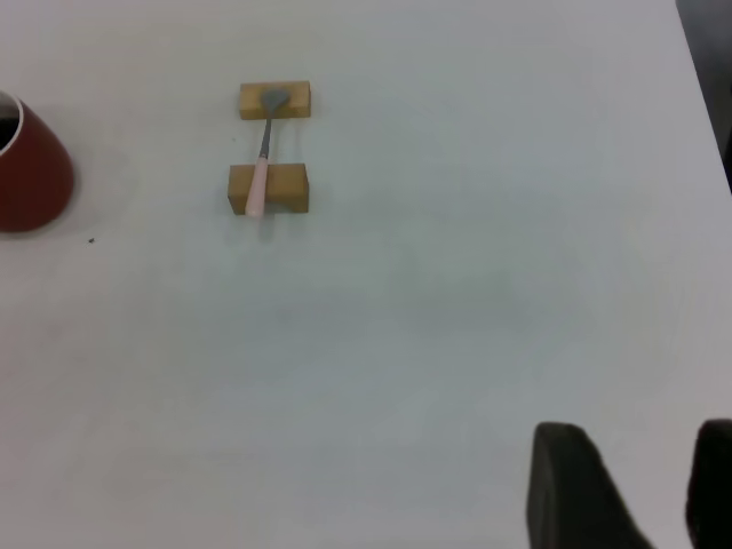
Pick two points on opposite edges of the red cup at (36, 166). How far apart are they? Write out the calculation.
Actual size ≈ 9.2 cm
Endpoints: (36, 114), (36, 228)
Apparent size = 228 - 114 = 114 px
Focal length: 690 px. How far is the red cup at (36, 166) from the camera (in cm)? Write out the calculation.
Distance from the camera = focal length · actual size / apparent size = 690 · 9.2 / 114 = 55.7 cm
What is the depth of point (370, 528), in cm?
46.3
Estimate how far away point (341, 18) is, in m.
0.671
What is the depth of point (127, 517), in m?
0.473
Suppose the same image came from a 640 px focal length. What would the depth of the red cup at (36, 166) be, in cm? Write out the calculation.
Distance from the camera = focal length · actual size / apparent size = 640 · 9.2 / 114 = 51.6 cm
